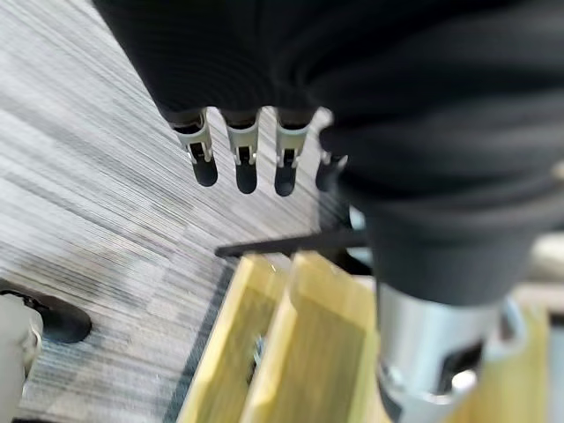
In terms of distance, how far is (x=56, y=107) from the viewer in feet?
1.656

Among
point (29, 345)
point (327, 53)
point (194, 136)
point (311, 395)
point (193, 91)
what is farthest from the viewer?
point (311, 395)

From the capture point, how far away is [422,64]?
0.133 feet

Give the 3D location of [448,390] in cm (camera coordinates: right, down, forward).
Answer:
(4.2, 4.3, 7.2)

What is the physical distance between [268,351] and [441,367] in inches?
14.87

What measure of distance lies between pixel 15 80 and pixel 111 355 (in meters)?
0.526

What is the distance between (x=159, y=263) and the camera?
0.578 m

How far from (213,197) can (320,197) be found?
352mm

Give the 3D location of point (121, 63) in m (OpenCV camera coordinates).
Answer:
(-0.352, -0.345, 0.574)

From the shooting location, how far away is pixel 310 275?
0.462 meters

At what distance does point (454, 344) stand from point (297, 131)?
0.327ft

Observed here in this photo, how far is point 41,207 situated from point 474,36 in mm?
635

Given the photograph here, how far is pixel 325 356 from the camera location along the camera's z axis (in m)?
0.460

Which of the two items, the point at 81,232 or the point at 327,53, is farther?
the point at 81,232

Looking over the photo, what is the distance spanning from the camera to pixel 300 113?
0.325 ft

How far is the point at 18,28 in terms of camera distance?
18.92 inches

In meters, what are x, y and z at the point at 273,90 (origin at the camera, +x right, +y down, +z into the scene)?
(-0.004, -0.039, 0.077)

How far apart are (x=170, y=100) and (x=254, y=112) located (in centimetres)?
5.0

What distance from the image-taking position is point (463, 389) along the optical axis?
7.2cm

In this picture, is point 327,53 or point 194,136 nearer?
point 327,53

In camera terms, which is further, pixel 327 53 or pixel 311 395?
pixel 311 395

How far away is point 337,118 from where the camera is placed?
0.060 meters

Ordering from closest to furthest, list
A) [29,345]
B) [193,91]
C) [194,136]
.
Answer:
[193,91]
[194,136]
[29,345]
